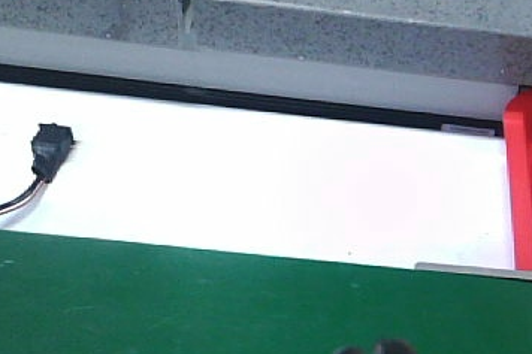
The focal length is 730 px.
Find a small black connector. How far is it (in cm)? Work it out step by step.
Position in the image: (51, 144)
Edge pixels: (34, 174), (61, 126)
Size in the image = sqrt((61 - 34)^2 + (174 - 126)^2) = 55 px
Actual size ≈ 3.7 cm
Depth = focal length * actual size / size in the image = 730 * 3.7 / 55 = 49.1 cm
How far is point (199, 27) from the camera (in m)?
0.470
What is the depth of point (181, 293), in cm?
34.1
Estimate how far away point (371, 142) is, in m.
0.517
